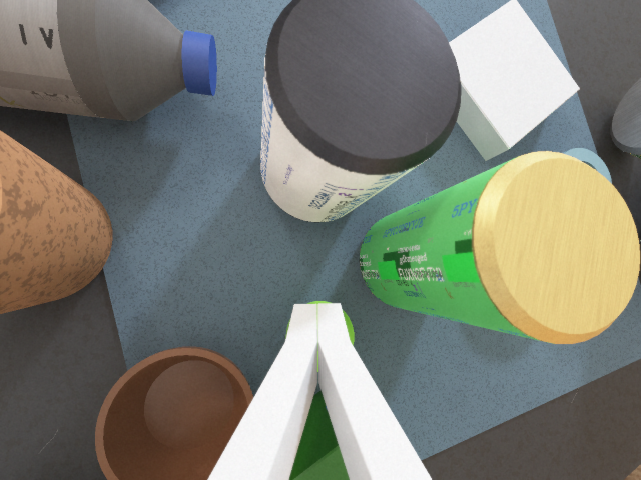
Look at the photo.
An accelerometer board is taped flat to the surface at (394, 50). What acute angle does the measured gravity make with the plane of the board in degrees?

roughly 90 deg

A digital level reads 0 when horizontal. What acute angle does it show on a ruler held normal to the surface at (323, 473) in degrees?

roughly 90 deg

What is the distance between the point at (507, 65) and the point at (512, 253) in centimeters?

roughly 20.0 centimetres

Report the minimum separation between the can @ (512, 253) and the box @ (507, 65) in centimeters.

roughly 7.3 centimetres

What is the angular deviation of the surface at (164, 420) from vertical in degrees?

roughly 90 deg

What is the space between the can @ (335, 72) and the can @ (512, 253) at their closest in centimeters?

roughly 1.7 centimetres

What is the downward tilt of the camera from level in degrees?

roughly 77 deg

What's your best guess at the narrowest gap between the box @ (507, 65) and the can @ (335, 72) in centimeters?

roughly 7.8 centimetres

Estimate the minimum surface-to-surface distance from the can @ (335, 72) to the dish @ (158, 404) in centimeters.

roughly 9.0 centimetres

